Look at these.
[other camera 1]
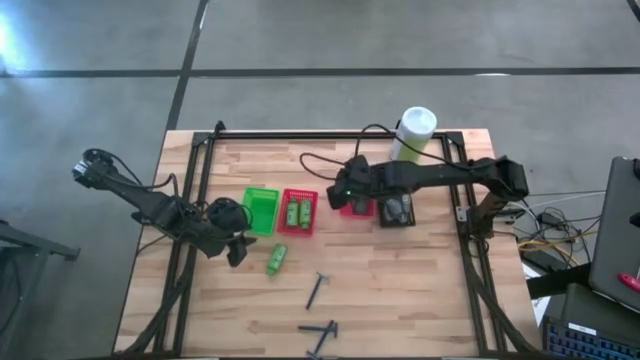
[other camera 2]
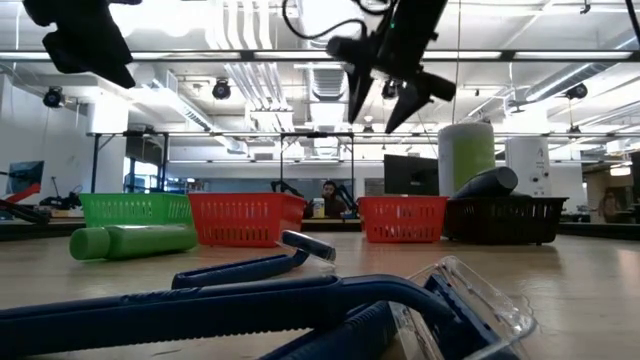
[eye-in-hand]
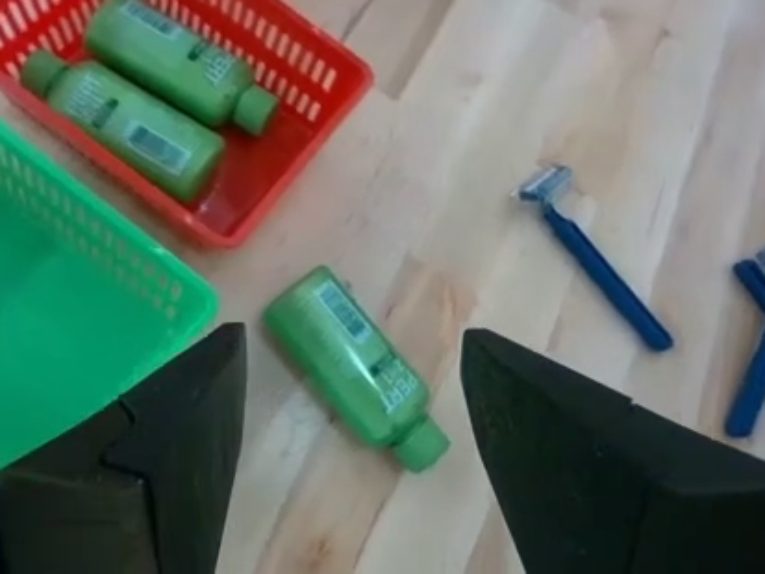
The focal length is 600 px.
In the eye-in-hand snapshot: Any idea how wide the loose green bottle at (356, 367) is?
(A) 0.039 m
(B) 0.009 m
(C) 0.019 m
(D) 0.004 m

(A) 0.039 m

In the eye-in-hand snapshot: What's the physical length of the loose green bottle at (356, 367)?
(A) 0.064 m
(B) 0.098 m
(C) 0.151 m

(B) 0.098 m

